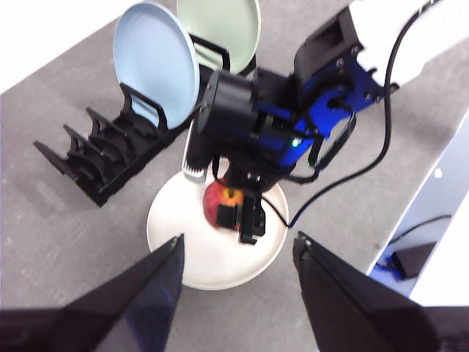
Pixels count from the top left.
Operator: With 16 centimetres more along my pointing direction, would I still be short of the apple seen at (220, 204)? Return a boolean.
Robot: True
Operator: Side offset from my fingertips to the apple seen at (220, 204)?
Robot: Left: 2.6 centimetres
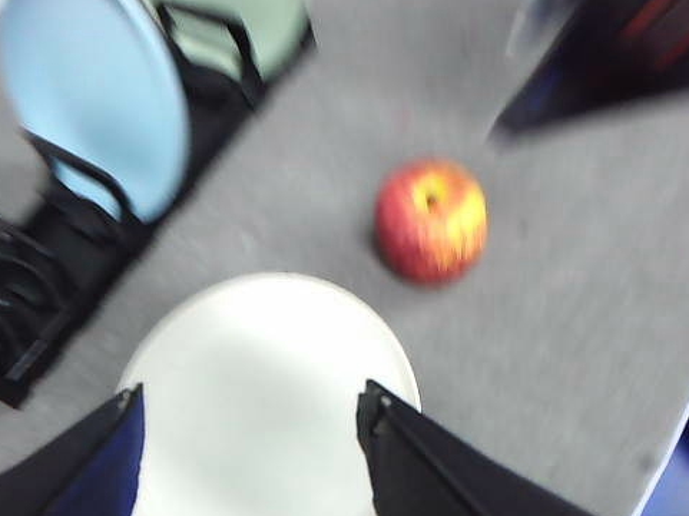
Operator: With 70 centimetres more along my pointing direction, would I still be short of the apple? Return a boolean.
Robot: False
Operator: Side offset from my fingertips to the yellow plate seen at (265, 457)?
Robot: Right: 0.8 centimetres
